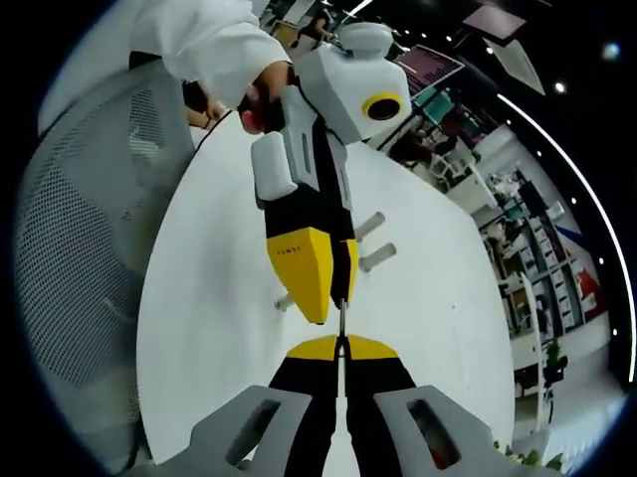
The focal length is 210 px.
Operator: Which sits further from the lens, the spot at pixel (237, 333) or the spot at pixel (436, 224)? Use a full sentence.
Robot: Out of the spot at pixel (436, 224) and the spot at pixel (237, 333), the one further from the camera is the spot at pixel (436, 224).
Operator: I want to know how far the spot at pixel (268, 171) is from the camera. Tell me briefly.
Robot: The spot at pixel (268, 171) sits 94 mm from the camera.
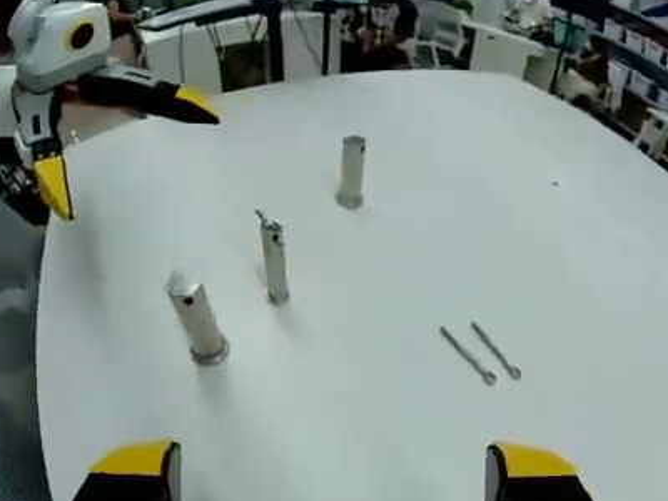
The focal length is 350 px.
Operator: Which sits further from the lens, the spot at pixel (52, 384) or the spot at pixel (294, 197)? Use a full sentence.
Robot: Out of the spot at pixel (294, 197) and the spot at pixel (52, 384), the one further from the camera is the spot at pixel (294, 197).
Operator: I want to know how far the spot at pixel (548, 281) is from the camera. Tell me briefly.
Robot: The spot at pixel (548, 281) sits 268 mm from the camera.
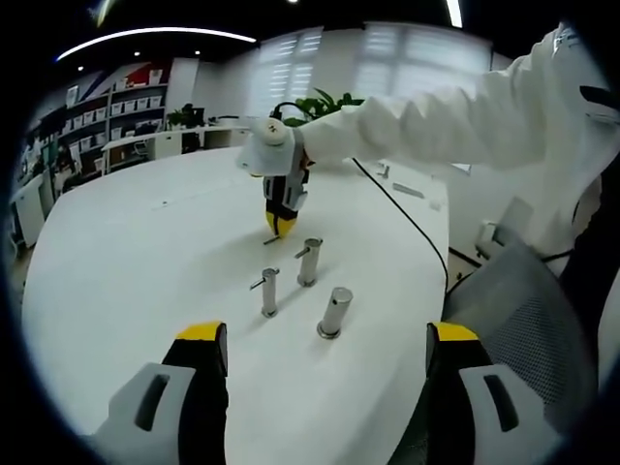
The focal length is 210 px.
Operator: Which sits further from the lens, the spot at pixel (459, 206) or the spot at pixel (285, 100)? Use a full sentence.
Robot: Out of the spot at pixel (285, 100) and the spot at pixel (459, 206), the one further from the camera is the spot at pixel (285, 100).
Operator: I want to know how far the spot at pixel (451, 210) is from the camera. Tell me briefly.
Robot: The spot at pixel (451, 210) sits 2001 mm from the camera.
